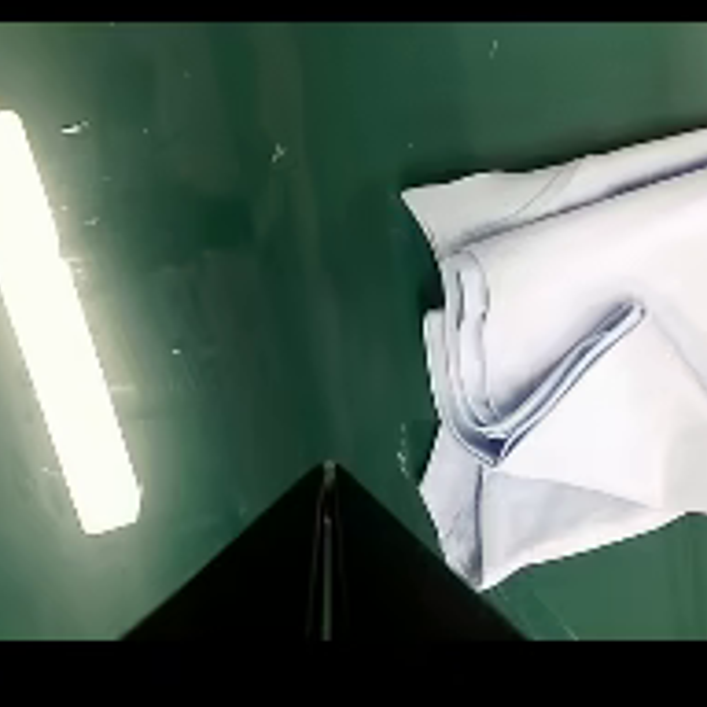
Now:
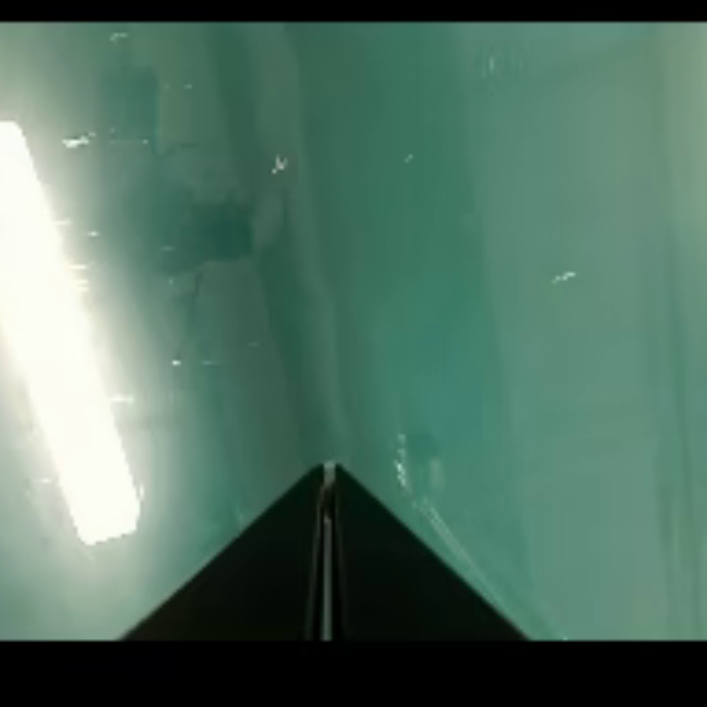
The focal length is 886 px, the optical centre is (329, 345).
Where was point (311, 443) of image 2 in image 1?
[313, 433]
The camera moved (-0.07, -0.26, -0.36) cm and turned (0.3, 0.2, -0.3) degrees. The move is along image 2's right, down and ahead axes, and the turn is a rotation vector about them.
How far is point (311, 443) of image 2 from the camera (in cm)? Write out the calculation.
Match in image 1: (313, 433)
Lens distortion: small
With the camera's turn undone = (313, 433) rotated by (-0.3, -0.2, 0.3) degrees = (309, 438)
Disparity in y = 438 - 443 = -5 px, too small to triangulate
Depth ≈ 38.3 cm
